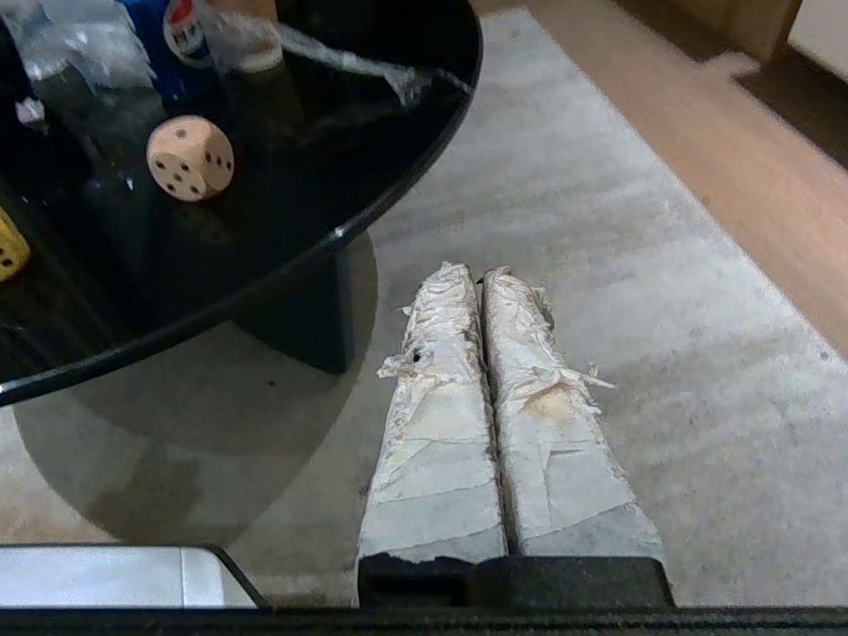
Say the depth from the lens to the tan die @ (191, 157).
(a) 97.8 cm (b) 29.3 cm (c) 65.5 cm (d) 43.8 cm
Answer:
(d) 43.8 cm
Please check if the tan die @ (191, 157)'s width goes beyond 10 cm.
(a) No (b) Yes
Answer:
(a) No
